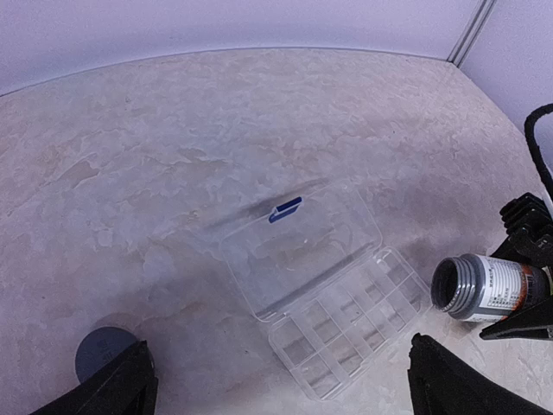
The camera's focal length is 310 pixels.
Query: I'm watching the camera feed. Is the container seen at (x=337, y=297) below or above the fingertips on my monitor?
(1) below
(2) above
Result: (2) above
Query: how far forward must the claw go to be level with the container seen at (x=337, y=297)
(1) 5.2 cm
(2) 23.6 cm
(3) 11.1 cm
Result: (3) 11.1 cm
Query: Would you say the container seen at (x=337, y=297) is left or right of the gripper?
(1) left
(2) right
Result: (2) right
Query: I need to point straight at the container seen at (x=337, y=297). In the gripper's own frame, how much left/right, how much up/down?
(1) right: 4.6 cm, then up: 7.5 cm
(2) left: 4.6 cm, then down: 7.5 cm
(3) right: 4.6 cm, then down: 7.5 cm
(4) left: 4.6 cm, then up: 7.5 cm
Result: (3) right: 4.6 cm, then down: 7.5 cm
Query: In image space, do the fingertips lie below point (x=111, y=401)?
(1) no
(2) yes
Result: (1) no
